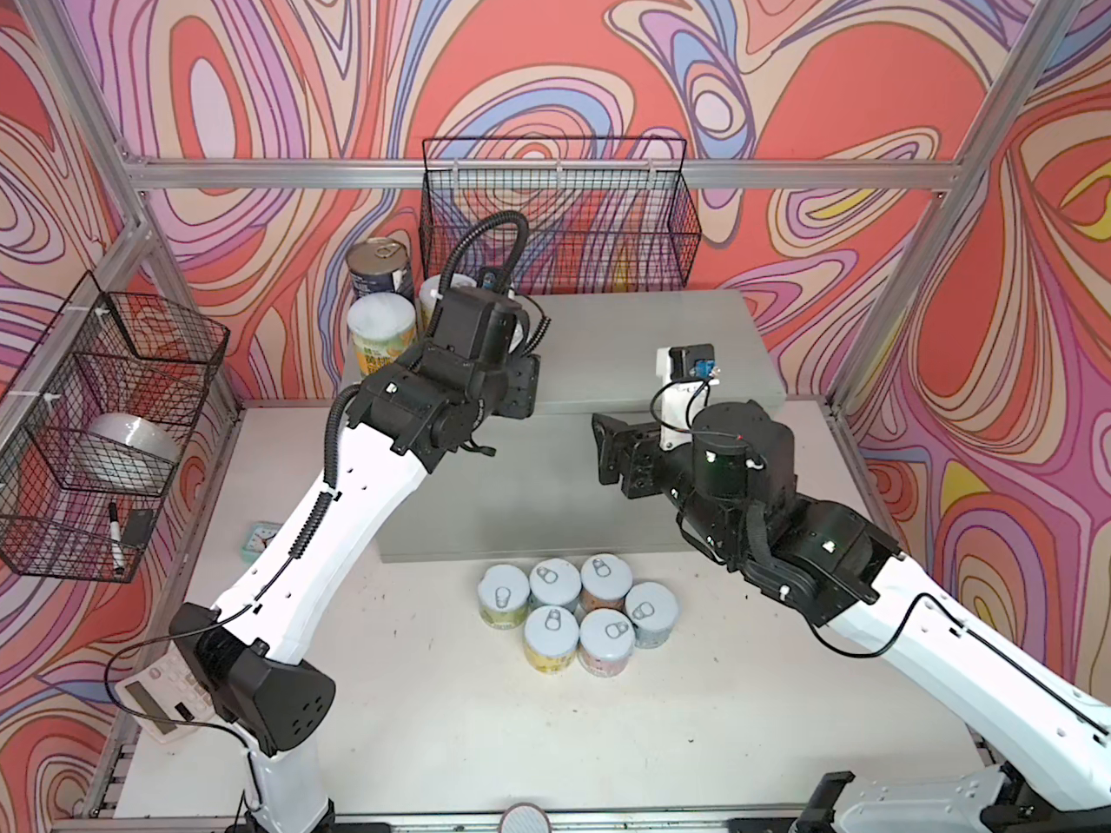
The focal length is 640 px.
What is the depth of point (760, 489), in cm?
46.3
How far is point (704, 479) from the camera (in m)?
0.49
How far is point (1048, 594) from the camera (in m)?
0.79
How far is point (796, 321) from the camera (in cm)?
115.4
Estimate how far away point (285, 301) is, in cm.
109.7
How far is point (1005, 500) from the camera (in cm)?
85.4
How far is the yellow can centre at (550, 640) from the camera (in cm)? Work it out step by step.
Physical span: about 9.7 cm
Edges: (550, 604), (550, 676)
Apparent span = 676 - 604 = 72 px
Depth = focal length * physical span / apparent span = 640 * 9.7 / 72 = 86.2 cm
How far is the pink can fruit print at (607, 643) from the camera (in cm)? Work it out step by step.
Physical span: about 9.1 cm
Edges: (607, 609), (607, 677)
Apparent span = 677 - 609 = 68 px
Depth = focal length * physical span / apparent span = 640 * 9.1 / 68 = 85.6 cm
